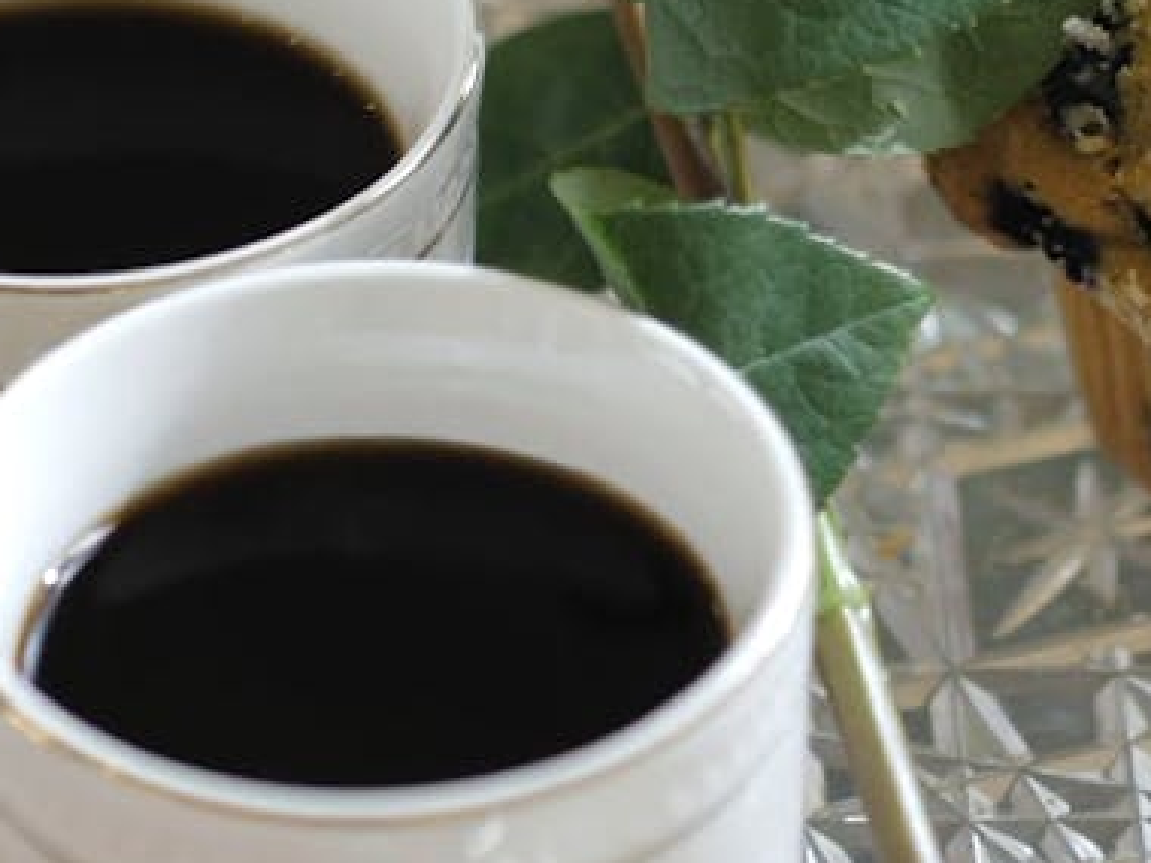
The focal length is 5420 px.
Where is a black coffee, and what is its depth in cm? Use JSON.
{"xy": [374, 616], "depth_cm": 43.3}
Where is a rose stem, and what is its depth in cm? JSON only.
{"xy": [846, 643], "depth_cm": 45.3}
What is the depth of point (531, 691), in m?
0.42
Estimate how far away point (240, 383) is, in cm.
44.5
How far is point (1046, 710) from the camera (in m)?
0.50
